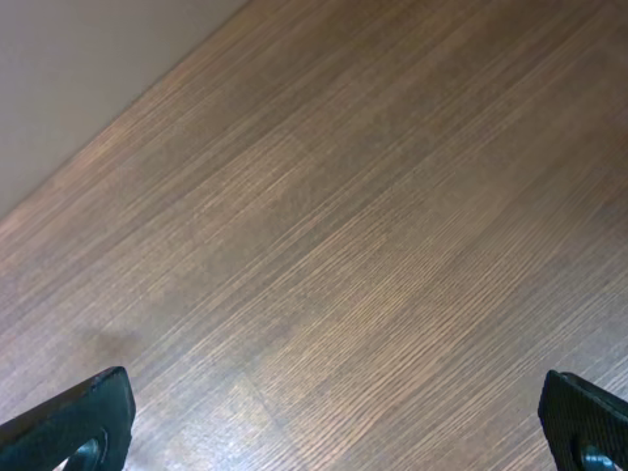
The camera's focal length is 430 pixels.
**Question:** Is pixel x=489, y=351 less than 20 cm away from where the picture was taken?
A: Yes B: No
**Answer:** B: No

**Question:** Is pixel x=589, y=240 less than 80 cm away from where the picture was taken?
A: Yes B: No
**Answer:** A: Yes

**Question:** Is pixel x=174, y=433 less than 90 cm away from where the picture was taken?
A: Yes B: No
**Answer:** A: Yes

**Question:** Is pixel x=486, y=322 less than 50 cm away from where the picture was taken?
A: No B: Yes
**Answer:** B: Yes

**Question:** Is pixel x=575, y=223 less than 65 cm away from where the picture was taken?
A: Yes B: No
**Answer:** A: Yes

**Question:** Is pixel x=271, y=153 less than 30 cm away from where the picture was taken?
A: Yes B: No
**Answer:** B: No

